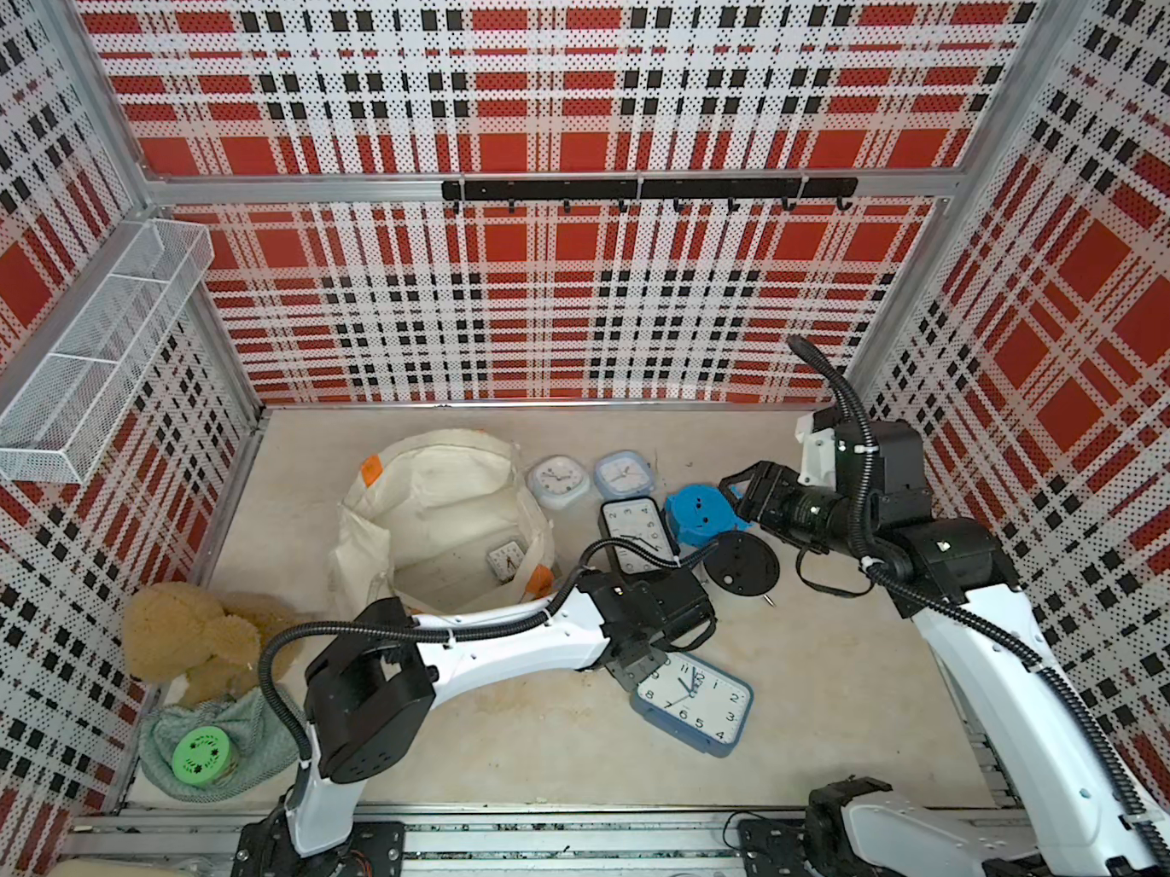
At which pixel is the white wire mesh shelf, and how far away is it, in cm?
(57, 428), 69.4 cm
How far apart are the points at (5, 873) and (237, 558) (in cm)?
46.5
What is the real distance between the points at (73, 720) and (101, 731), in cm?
6.2
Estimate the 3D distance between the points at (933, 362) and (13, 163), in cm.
128.5
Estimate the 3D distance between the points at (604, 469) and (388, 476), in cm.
39.9
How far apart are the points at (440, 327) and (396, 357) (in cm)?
11.6
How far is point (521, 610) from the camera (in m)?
0.536
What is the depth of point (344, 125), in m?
0.857
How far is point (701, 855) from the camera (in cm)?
76.1
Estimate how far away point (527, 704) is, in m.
0.866
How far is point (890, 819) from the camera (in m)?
0.589
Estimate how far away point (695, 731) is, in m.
0.812
